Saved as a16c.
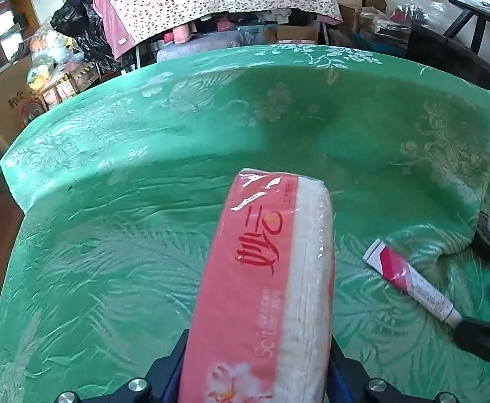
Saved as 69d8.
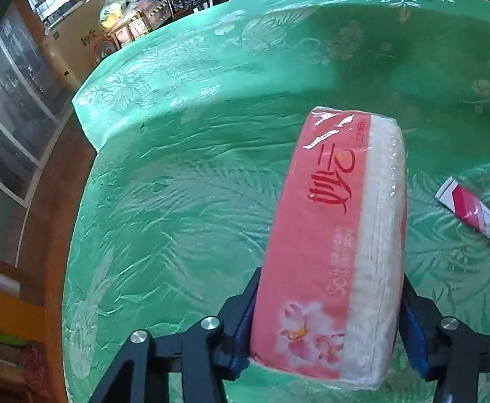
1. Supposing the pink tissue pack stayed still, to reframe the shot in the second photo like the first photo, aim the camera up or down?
up
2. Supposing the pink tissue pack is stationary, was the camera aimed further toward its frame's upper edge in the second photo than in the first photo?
no
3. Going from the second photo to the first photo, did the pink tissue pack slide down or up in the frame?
down
